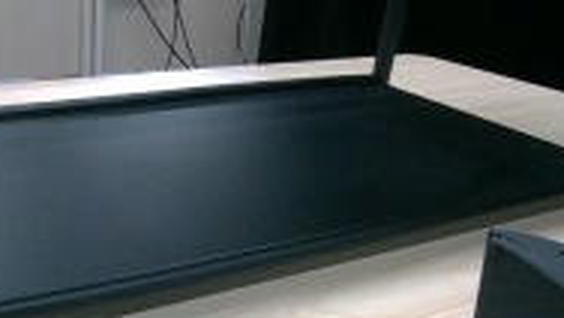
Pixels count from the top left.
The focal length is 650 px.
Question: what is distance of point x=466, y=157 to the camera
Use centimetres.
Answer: 35.9 centimetres.

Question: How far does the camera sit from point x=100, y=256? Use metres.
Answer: 0.215 metres from the camera.

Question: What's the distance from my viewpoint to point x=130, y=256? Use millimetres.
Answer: Roughly 218 millimetres from the viewpoint.

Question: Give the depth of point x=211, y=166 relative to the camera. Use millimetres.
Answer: Point x=211, y=166 sits about 300 millimetres away.

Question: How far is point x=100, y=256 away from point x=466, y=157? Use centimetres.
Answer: Looks like 21.3 centimetres.

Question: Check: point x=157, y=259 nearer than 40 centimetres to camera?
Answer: Yes

